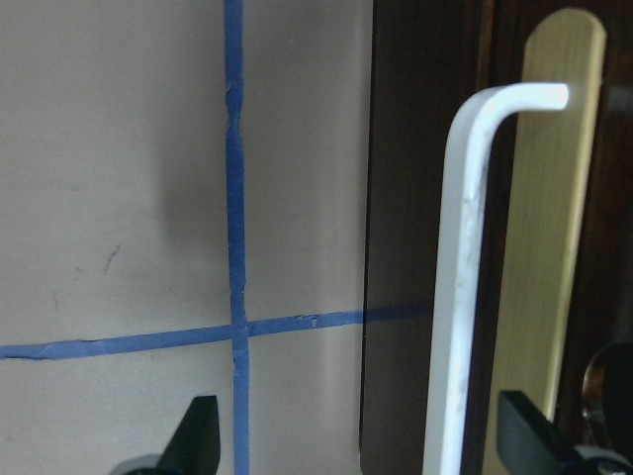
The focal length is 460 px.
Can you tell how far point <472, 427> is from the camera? 17.1 centimeters
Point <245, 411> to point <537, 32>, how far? 26.4 centimeters
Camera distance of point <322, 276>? 29.4 centimeters
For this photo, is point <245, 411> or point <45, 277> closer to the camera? point <45, 277>
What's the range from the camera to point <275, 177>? 27.1 centimeters
